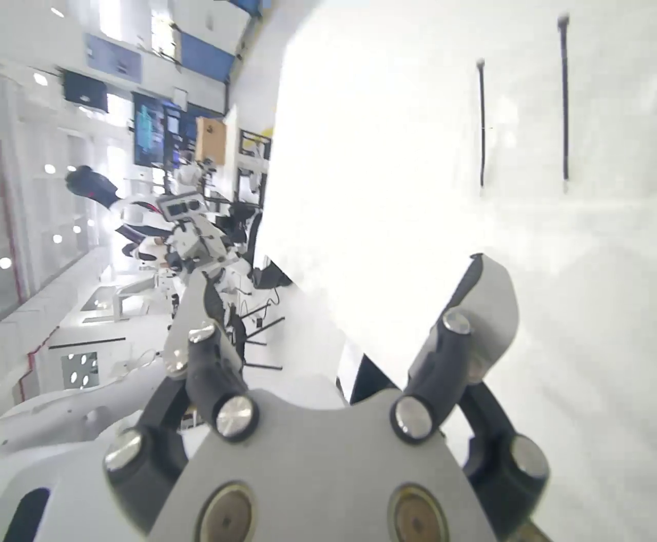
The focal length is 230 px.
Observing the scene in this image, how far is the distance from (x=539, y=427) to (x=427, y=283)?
0.14 m

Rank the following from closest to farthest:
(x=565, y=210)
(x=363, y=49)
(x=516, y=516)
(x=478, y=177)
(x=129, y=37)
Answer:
(x=516, y=516) → (x=565, y=210) → (x=478, y=177) → (x=363, y=49) → (x=129, y=37)

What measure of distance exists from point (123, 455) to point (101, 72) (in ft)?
18.50

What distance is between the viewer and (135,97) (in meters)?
3.56

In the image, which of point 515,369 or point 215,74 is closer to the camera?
point 515,369

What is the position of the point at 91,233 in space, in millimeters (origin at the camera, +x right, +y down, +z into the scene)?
(-4762, -390, 4312)

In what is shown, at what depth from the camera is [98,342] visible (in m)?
3.80

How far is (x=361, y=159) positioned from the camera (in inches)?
14.09

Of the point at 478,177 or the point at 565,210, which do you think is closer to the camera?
the point at 565,210

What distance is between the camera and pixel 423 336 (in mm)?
253

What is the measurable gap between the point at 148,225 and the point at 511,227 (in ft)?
6.00

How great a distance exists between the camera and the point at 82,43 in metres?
3.23

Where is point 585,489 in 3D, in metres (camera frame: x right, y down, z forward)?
(0.154, 0.149, 0.142)

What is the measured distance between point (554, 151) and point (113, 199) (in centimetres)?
208.3

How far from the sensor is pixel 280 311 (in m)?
2.38

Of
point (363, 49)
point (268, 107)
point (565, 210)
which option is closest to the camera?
point (565, 210)

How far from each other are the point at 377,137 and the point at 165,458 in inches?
14.20

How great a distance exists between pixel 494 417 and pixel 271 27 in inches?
157.83

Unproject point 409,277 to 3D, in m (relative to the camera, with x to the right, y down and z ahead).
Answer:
(0.080, 0.028, 0.276)

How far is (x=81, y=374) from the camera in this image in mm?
3665

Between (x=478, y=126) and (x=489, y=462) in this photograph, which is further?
(x=478, y=126)

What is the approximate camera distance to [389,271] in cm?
30.6

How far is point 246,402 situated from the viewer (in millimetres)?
64
